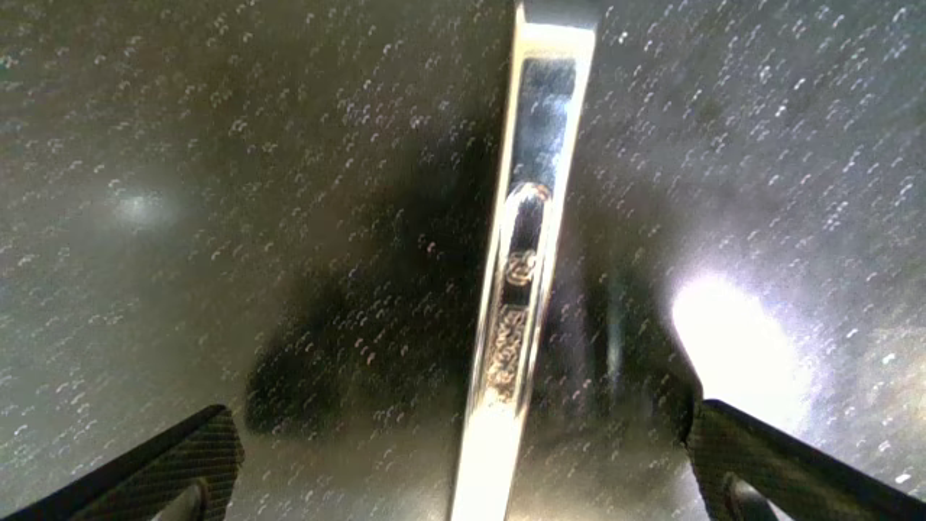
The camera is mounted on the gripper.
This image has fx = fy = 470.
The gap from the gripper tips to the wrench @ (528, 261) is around 0.04 m.
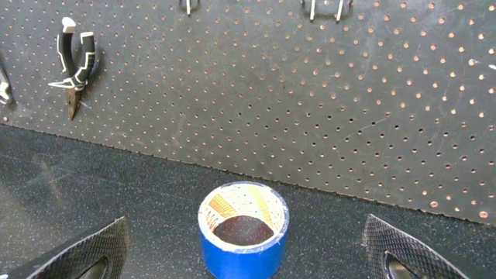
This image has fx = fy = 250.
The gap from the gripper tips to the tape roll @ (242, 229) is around 0.20 m.
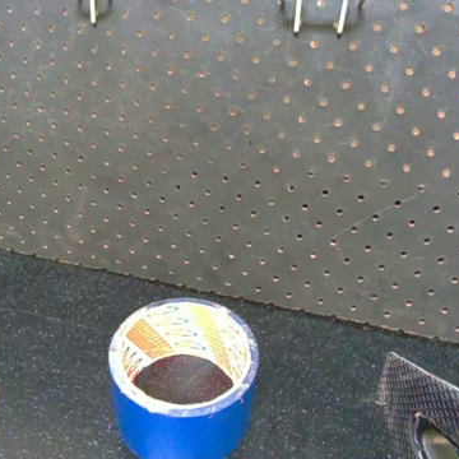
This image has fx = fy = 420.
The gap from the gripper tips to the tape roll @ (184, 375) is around 0.20 m.
